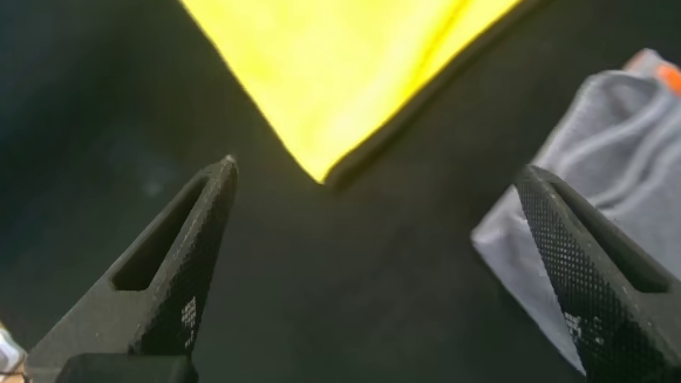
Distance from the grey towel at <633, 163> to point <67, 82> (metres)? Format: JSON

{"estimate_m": 0.375}

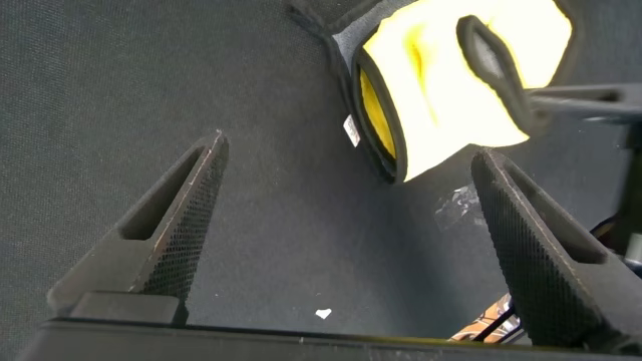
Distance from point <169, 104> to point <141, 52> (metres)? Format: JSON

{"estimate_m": 0.040}

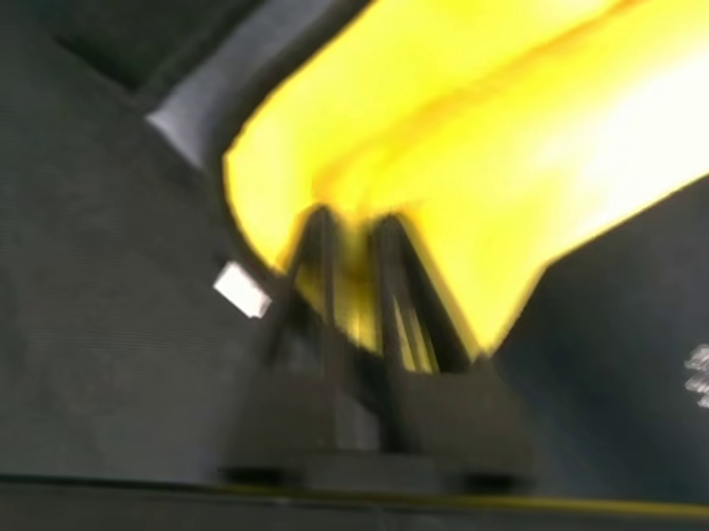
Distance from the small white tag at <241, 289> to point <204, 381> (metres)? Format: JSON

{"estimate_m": 0.049}

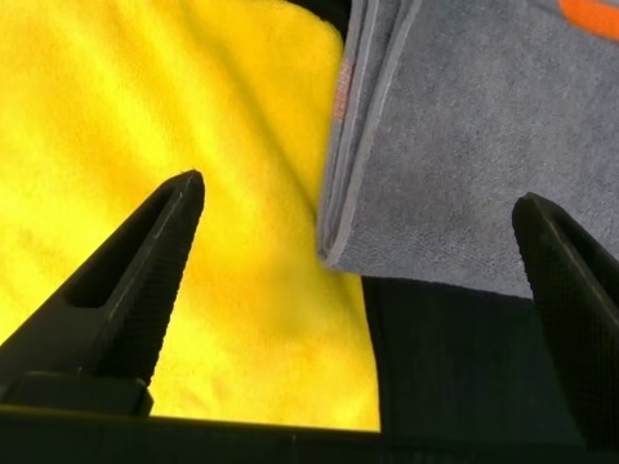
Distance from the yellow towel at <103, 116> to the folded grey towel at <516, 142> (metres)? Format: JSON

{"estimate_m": 0.217}

